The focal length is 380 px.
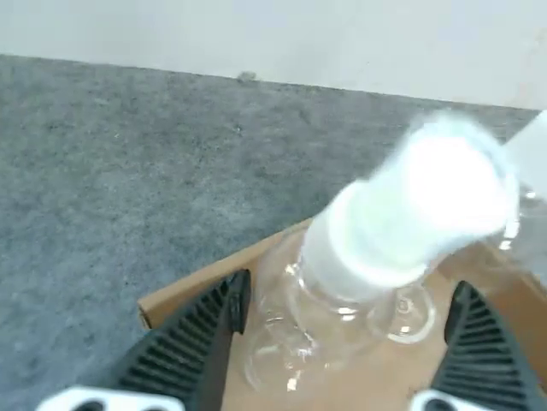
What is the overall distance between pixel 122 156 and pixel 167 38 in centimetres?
9.1

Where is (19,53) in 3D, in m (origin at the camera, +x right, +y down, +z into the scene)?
(-0.189, -0.109, 0.275)

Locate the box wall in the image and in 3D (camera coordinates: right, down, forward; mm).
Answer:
[185, 290], at (-38, 32, 147)

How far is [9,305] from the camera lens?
7.03 inches

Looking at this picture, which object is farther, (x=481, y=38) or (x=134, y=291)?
(x=481, y=38)

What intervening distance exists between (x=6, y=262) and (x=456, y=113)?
0.300m

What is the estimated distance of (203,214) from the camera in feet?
0.713

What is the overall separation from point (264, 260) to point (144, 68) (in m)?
0.196

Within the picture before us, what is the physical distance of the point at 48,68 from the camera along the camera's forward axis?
0.271m

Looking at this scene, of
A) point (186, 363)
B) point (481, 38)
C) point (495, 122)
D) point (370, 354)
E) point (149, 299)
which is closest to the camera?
point (186, 363)

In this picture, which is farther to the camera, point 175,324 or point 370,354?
point 370,354

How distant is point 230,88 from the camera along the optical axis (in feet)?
0.915

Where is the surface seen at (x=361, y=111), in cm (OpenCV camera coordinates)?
(5.6, -6.8, 28.0)

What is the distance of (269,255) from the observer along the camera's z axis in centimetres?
15.8

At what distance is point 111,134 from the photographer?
24.3cm

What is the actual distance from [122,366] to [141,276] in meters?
0.118

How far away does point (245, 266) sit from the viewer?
0.157 metres

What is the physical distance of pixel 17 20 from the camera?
0.256 metres
